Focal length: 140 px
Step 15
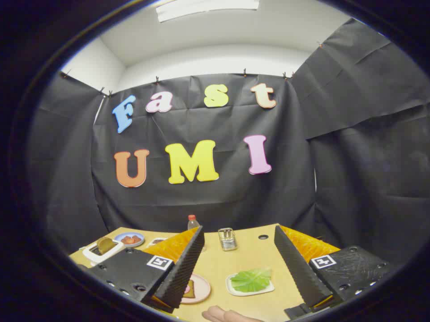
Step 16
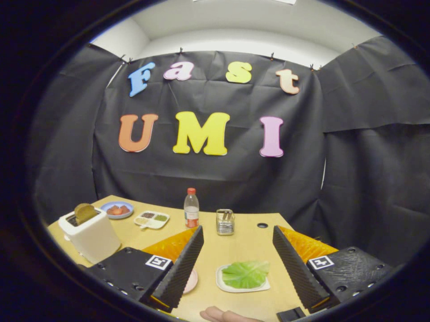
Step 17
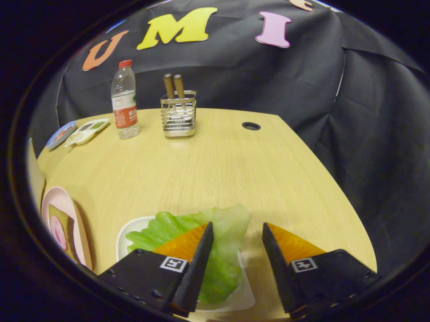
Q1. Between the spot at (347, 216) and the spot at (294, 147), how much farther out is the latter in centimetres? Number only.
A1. 19.2

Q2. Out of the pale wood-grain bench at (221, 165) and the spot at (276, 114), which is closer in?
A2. pale wood-grain bench at (221, 165)

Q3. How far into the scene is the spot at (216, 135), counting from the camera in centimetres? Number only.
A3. 37.6

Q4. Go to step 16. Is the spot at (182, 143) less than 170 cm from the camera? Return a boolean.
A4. true

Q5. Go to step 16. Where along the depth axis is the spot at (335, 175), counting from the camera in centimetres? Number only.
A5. 71.1

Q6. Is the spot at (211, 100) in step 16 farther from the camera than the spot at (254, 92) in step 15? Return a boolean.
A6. false

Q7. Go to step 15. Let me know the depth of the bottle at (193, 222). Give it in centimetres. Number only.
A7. 58.3

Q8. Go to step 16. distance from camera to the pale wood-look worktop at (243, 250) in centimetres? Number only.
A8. 43.7

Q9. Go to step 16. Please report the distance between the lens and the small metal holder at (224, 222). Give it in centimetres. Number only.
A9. 57.2

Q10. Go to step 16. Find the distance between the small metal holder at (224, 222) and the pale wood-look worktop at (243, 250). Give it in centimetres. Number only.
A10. 17.0

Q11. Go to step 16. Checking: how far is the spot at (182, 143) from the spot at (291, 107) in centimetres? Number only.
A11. 83.3

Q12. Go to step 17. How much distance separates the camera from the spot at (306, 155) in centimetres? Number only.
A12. 32.5

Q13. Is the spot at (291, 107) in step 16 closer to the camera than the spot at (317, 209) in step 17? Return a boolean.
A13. false

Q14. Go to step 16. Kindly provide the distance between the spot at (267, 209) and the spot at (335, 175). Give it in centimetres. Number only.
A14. 57.0

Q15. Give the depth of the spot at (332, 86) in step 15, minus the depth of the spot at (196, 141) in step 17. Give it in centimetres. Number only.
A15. 22.4

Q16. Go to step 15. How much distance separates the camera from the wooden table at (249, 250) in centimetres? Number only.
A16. 55.0

